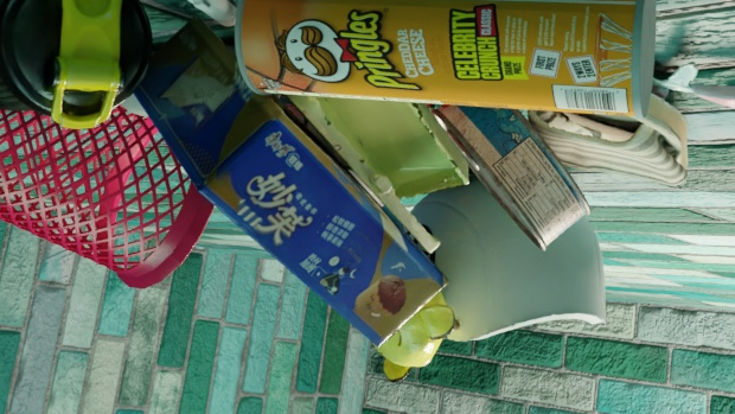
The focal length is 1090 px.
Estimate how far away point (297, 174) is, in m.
0.70
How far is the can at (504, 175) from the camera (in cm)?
79.2
